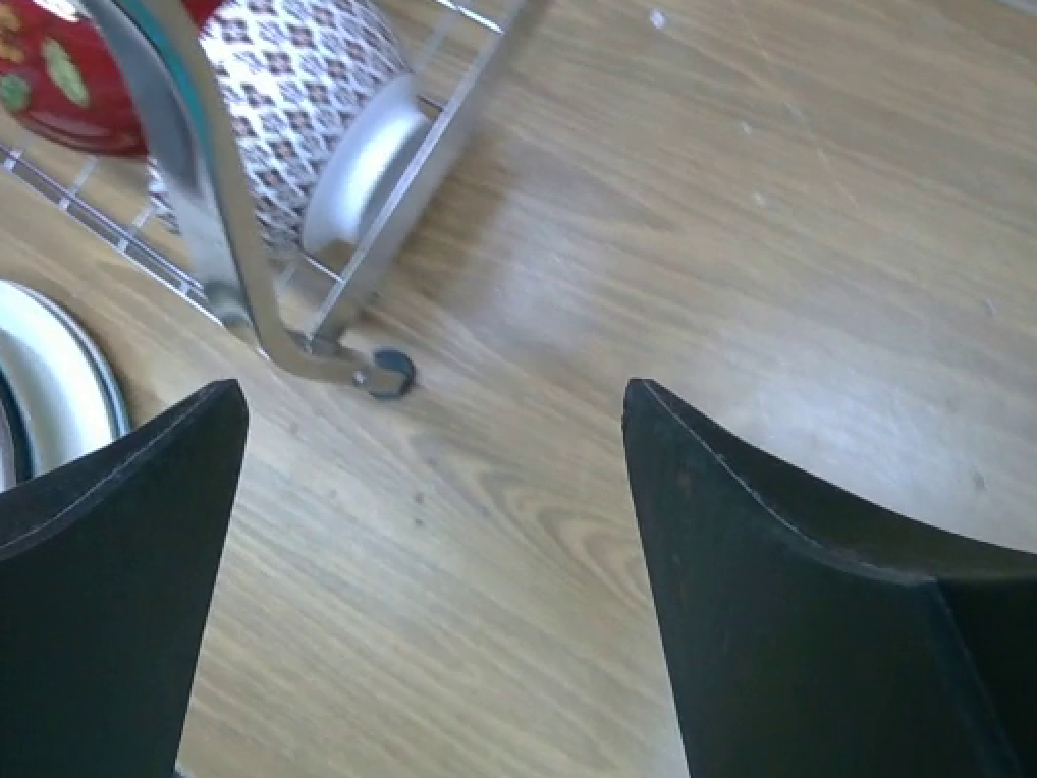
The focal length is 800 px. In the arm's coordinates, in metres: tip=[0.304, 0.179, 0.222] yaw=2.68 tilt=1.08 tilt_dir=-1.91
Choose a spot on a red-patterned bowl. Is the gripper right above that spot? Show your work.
Red-patterned bowl: pixel (53, 70)
Spot straight below the gripper: (555, 430)
Error right in the image ≈ -0.151 m
Error up in the image ≈ 0.119 m
Image right, in the arm's axes = (cos(yaw), sin(yaw)) = (cos(2.68), sin(2.68)) = (-0.895, 0.445)
Image up, in the arm's axes = (-sin(yaw), cos(yaw)) = (-0.445, -0.895)
Move = error right * image right + error up * image up = -0.151 * (-0.895, 0.445) + 0.119 * (-0.445, -0.895) = (0.082, -0.174) m
New position = tip + move = (0.304, 0.179) + (0.082, -0.174) = (0.386, 0.005) m
Distance to move = sqrt(0.082^2 + (-0.174)^2) = 0.192 m
Lined up (within 0.02 m)? 0.192 >= 0.02, so no
